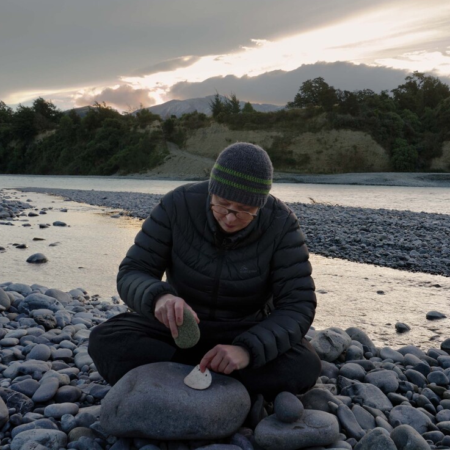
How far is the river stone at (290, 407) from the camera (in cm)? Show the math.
Edge pixels: (288, 392), (288, 423)
Real span ≈ 15.2 cm
Span in the image = 423 − 392 = 31 px
Focal length ≈ 490 px
Depth = focal length × real span / span in the image = 490 × 15.2 / 31 = 240.3 cm
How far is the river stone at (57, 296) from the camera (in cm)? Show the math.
Edge pixels: (47, 289), (71, 301)
Real span ≈ 26.5 cm
Span in the image = √((71 − 47)² + (301 − 289)²) = 27 px
Depth = focal length × real span / span in the image = 490 × 26.5 / 27 = 480.9 cm
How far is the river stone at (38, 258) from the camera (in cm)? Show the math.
Edge pixels: (26, 260), (47, 258)
Real span ≈ 30.4 cm
Span in the image = √((47 − 26)² + (260 − 258)²) = 21 px
Depth = focal length × real span / span in the image = 490 × 30.4 / 21 = 709.3 cm
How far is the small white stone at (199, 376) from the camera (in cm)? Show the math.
Edge pixels: (208, 369), (190, 388)
Real span ≈ 12.5 cm
Span in the image = √((208 − 190)² + (388 − 369)²) = 26 px
Depth = focal length × real span / span in the image = 490 × 12.5 / 26 = 235.6 cm
